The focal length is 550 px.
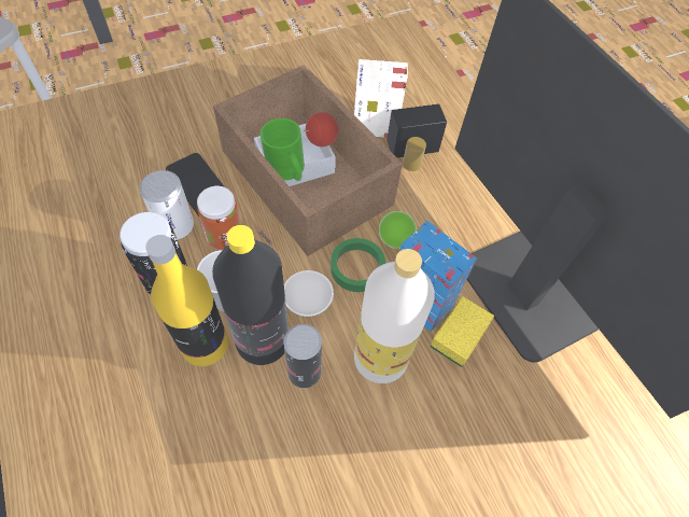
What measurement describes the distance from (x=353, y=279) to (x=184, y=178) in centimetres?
38.3

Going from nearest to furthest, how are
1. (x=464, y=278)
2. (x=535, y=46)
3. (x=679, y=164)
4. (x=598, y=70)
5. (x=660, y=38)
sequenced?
(x=679, y=164) → (x=598, y=70) → (x=535, y=46) → (x=464, y=278) → (x=660, y=38)

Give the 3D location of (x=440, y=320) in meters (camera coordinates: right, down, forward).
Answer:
(0.163, 0.105, 0.930)

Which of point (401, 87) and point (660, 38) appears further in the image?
point (660, 38)

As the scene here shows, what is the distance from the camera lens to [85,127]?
3.668 feet

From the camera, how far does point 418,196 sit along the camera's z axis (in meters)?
1.066

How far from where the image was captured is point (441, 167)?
1106 millimetres

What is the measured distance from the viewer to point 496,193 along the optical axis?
932 mm

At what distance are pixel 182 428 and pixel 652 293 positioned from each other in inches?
26.77

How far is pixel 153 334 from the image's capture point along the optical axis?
0.898m

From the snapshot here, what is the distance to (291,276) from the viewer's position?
93.6 centimetres

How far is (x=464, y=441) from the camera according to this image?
0.833 metres

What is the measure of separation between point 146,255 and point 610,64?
0.659 metres

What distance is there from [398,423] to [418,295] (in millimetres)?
278

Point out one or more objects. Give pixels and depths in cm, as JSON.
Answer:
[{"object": "bottle", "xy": [252, 296], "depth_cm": 67.9}, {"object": "mug", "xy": [283, 155], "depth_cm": 95.0}]

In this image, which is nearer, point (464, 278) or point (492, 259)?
point (464, 278)

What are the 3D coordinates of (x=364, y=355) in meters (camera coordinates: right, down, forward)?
(0.029, 0.144, 0.812)

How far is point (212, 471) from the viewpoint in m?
0.796
